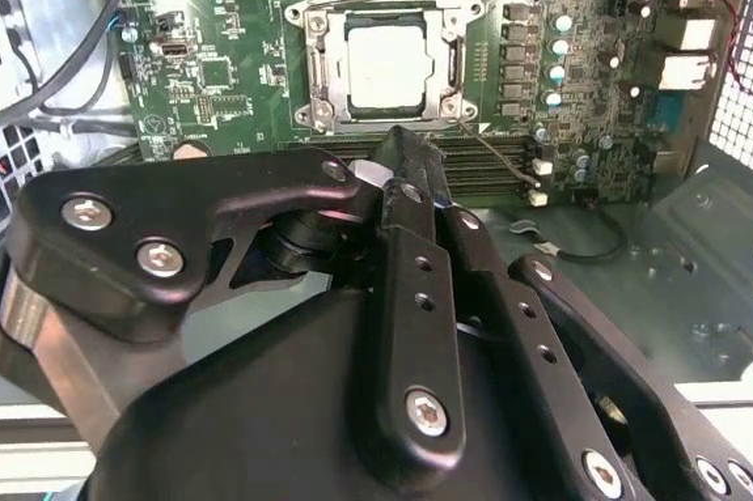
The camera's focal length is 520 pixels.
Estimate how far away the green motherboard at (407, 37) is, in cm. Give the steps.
Real size ≈ 28.4 cm
Endpoints: (121, 37), (648, 37)
Apparent size = 648 - 121 = 527 px
Distance from the camera = focal length · real size / apparent size = 520 · 28.4 / 527 = 28.0 cm
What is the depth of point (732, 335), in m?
0.204
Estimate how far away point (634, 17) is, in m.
0.275
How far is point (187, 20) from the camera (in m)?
0.272
